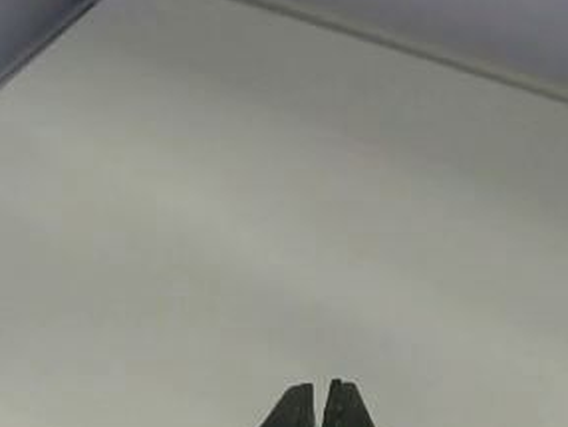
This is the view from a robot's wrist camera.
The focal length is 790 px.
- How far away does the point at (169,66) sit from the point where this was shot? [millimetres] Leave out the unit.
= 716
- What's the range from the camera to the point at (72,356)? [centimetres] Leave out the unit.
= 52.9
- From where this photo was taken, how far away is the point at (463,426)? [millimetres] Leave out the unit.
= 442
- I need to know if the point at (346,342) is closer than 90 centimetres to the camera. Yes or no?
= Yes.
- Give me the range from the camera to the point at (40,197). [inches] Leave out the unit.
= 25.0
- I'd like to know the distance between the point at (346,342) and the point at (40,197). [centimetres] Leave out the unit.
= 28.4
